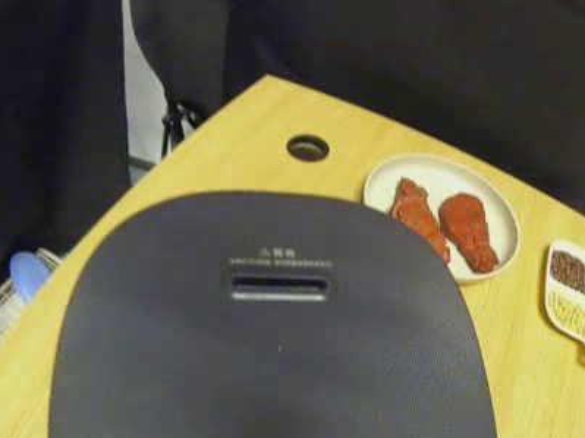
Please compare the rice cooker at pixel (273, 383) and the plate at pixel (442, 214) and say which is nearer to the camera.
rice cooker

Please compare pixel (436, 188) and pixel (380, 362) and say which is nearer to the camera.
pixel (380, 362)

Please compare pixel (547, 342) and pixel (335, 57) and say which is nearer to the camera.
pixel (547, 342)

